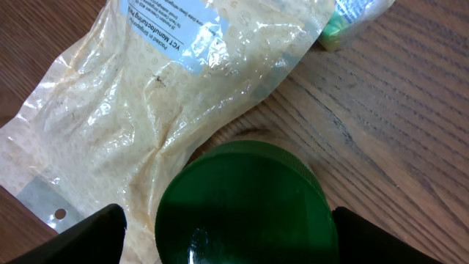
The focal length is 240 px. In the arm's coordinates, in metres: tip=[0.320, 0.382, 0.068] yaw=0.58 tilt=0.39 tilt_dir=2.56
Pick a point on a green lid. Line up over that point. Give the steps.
Green lid: at (243, 213)
Going straight down, the gripper lands at: (231, 218)
Offset right in the image ~ 0.006 m
Offset up in the image ~ 0.007 m
Image right, in the arm's axes = (cos(yaw), sin(yaw)) = (cos(0.58), sin(0.58)) = (0.836, 0.548)
Image up, in the arm's axes = (-sin(yaw), cos(yaw)) = (-0.548, 0.836)
Move = offset right * image right + offset up * image up = 0.006 * (0.836, 0.548) + 0.007 * (-0.548, 0.836) = (0.001, 0.009) m
Target = tip + move = (0.320, 0.382) + (0.001, 0.009) = (0.321, 0.391) m
Distance to move = sqrt(0.001**2 + 0.009**2) = 0.009 m
Lined up before moving (within 0.02 m)? 0.009 < 0.02, so yes
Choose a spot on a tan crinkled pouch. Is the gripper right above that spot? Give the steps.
Tan crinkled pouch: at (176, 62)
Going straight down, the gripper lands at: (231, 218)
Offset right in the image ~ -0.037 m
Offset up in the image ~ 0.068 m
Image right, in the arm's axes = (cos(yaw), sin(yaw)) = (cos(0.58), sin(0.58)) = (0.836, 0.548)
Image up, in the arm's axes = (-sin(yaw), cos(yaw)) = (-0.548, 0.836)
Move = offset right * image right + offset up * image up = -0.037 * (0.836, 0.548) + 0.068 * (-0.548, 0.836) = (-0.068, 0.037) m
Target = tip + move = (0.320, 0.382) + (-0.068, 0.037) = (0.252, 0.419) m
Distance to move = sqrt((-0.068)**2 + 0.037**2) = 0.077 m
Lined up (within 0.02 m)? 0.077 >= 0.02, so no
